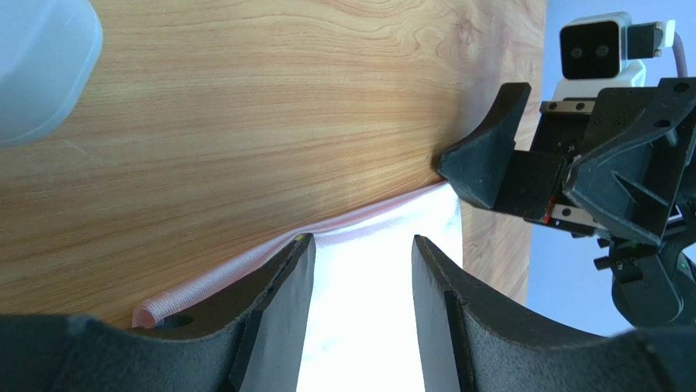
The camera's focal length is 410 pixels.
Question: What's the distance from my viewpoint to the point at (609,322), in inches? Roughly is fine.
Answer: That's 25 in.

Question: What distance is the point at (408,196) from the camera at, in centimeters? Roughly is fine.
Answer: The depth is 23 cm.

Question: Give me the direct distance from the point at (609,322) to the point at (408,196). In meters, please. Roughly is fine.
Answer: approx 0.59 m

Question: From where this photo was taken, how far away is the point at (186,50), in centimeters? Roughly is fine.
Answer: Roughly 11 cm from the viewpoint.

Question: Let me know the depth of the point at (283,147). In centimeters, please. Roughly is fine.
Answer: Around 14 cm.

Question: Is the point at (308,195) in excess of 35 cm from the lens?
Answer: no

